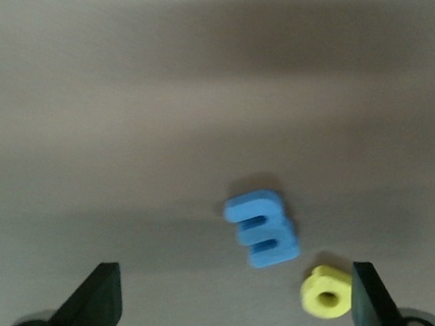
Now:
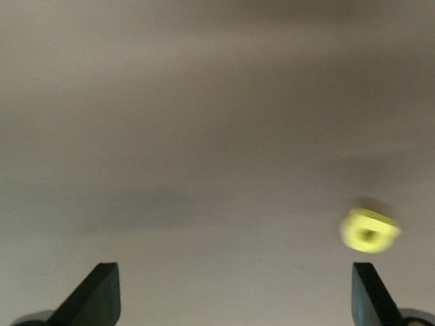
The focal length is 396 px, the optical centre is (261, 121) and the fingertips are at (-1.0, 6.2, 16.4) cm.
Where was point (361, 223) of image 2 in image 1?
[323, 285]
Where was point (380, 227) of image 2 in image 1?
[342, 290]
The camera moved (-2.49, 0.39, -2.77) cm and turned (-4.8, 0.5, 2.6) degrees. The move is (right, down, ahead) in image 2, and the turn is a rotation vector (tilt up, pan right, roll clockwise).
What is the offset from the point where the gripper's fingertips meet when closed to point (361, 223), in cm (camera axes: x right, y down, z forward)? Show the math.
Same point in image 1: (323, 285)
Lens distortion: small
Without the rotation = (323, 285) rotated by (4.8, -0.5, -2.6) degrees = (324, 244)
Disparity in x = 324 - 361 = -37 px
Pixels from centre = 324 - 261 = 63 px
Depth = (focal length × move right - pixels from centre × move ahead) / disparity = (396 × (-2.49) - 63 × (-2.77)) / (-37) = (-986.04 - (-174.51)) / (-37) = -811.53 / (-37) = 21.9 cm
Right of the camera = (x - centre x) × depth / focal length = (361 - 261) × 21.9 / 396 = 5.5 cm
Down from the camera = (y - centre y) × depth / focal length = (223 - 121) × 21.9 / 396 = 5.6 cm
Offset = (right, down, depth) - fingertips = (5.5, 5.6, 21.9) - (-1.0, 6.2, 16.4) = (6.5, -0.6, 5.5) cm
Is that point where the fingertips would close? no
